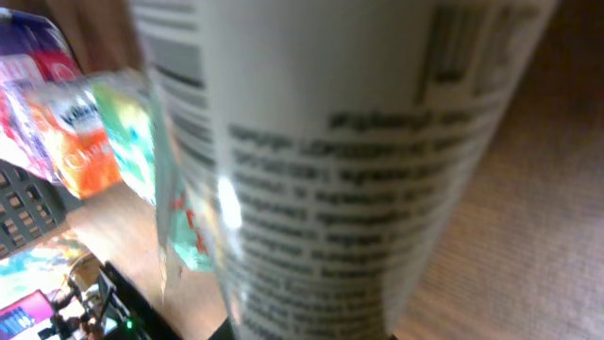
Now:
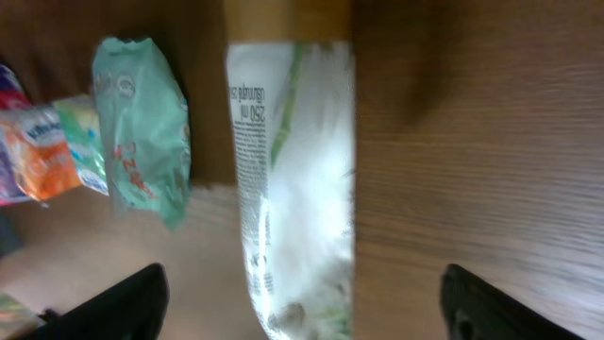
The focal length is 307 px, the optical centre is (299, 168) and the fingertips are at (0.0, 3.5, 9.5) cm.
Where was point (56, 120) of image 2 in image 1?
[94, 101]
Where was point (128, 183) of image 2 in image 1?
[191, 246]
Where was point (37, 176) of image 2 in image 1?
[76, 170]
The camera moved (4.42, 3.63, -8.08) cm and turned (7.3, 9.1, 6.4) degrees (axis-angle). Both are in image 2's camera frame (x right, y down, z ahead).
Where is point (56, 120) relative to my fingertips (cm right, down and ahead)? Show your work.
Match in image 1: (94, 101)
Lens distortion: small
With the camera's turn undone = (94, 101) rotated by (-7.3, -9.1, -6.4) degrees = (14, 164)
Disparity in y = 164 − 120 = 44 px
Pixels from centre = 164 − 168 = -4 px
Depth = (focal length × move down − pixels from centre × move ahead) / disparity = (307 × 3.63 − (-4) × (-8.08)) / 44 = (1114.41 − 32.32) / 44 = 1082.09 / 44 = 24.6 cm
Right of the camera ≈ -19.7 cm
Down from the camera ≈ -3.9 cm
Offset = (right, down, depth) − fingertips = (-19.7, -3.9, 24.6) − (0.0, 3.5, 9.5) = (-19.7, -7.4, 15.1) cm
Between the fingers? no
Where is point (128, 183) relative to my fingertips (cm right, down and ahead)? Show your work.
Match in image 1: (191, 246)
Lens distortion: small
With the camera's turn undone = (191, 246) rotated by (-7.3, -9.1, -6.4) degrees = (139, 313)
Disparity in y = 313 − 183 = 130 px
Pixels from centre = 313 − 168 = 145 px
Depth = (focal length × move down − pixels from centre × move ahead) / disparity = (307 × 3.63 − 145 × (-8.08)) / 130 = (1114.41 − (-1171.6)) / 130 = 2286.01 / 130 = 17.6 cm
Right of the camera = (x − centre x) × depth / focal length = (128 − 299) × 17.6 / 307 = -9.8 cm
Down from the camera = (y − centre y) × depth / focal length = (183 − 168) × 17.6 / 307 = 0.9 cm
Offset = (right, down, depth) − fingertips = (-9.8, 0.9, 17.6) − (0.0, 3.5, 9.5) = (-9.8, -2.6, 8.1) cm
Between the fingers? no
